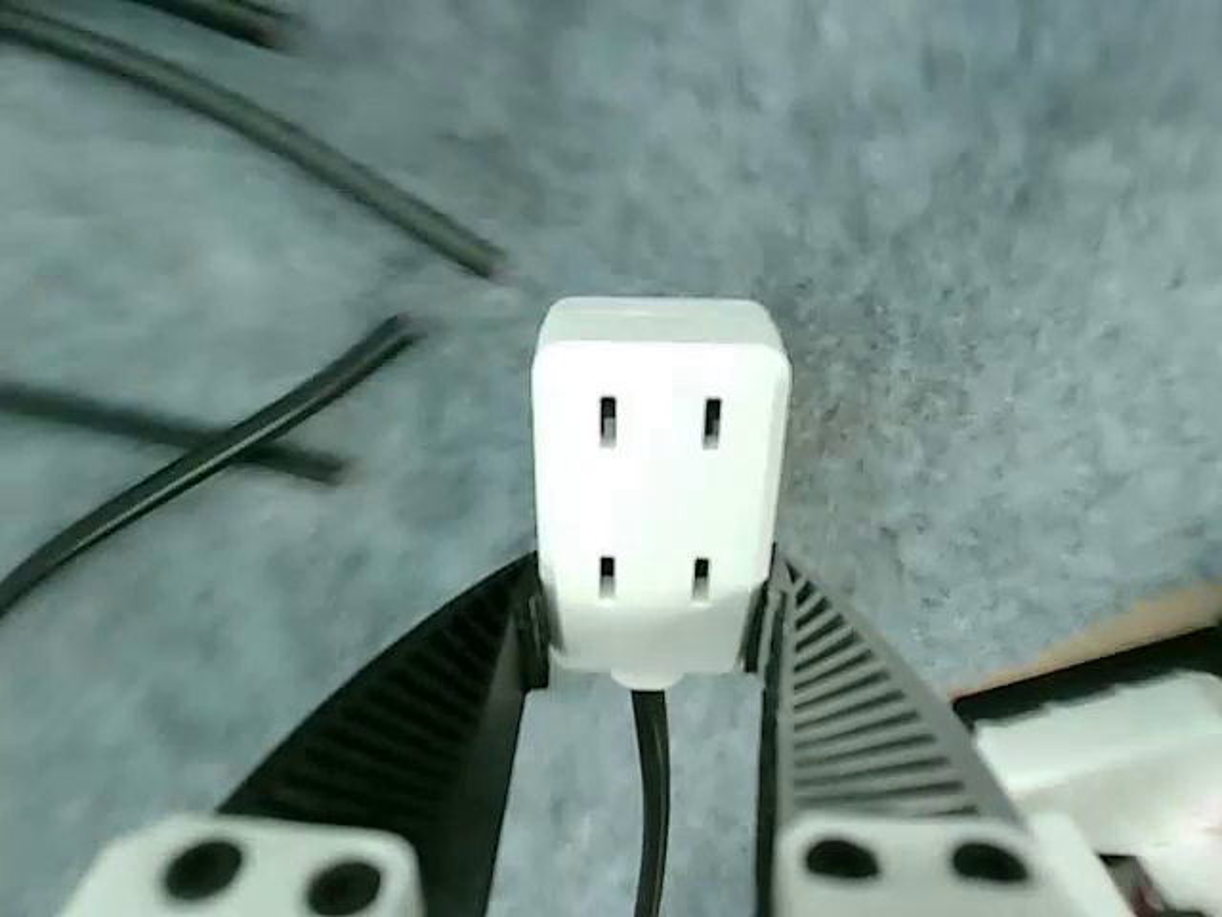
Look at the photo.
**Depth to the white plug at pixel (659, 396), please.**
103 mm

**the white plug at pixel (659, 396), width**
31 mm

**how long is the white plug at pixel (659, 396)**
56 mm

